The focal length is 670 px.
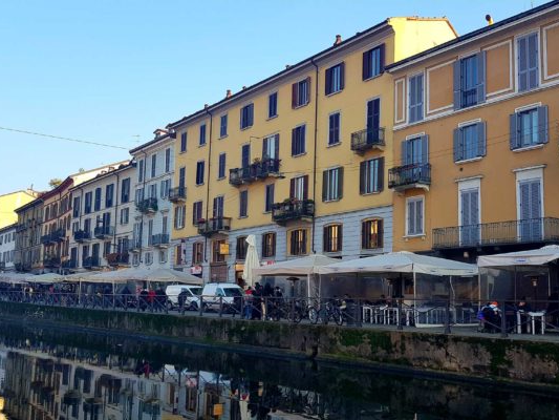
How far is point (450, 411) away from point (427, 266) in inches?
340

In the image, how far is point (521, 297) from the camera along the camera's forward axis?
2538cm

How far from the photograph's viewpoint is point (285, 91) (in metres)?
41.0

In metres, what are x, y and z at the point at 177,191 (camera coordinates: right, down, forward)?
(-7.81, -1.41, 51.43)

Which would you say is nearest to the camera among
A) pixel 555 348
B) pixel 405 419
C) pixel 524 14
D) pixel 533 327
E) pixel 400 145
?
pixel 405 419

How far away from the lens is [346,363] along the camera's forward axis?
22523 millimetres

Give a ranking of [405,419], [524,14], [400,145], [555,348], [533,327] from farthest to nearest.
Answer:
[400,145], [524,14], [533,327], [555,348], [405,419]

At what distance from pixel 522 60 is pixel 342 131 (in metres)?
10.9

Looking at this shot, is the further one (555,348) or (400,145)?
(400,145)

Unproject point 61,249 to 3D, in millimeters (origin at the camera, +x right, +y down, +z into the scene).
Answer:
(-25422, 4584, 77708)

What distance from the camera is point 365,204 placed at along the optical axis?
33881mm

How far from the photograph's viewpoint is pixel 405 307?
23.7 metres

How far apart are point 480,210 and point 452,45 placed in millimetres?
7472

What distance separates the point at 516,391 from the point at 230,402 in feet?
24.3

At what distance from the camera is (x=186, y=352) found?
89.9 ft

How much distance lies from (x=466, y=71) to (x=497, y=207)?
6314 millimetres

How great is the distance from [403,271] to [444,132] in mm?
9888

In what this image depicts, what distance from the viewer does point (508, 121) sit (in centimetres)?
2770

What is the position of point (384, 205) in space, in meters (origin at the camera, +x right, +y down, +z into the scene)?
(5.08, -0.23, 32.78)

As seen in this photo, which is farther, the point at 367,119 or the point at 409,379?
the point at 367,119

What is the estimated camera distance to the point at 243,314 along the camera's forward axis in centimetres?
2853

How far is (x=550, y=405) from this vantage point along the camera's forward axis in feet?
51.0

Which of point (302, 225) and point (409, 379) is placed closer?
point (409, 379)
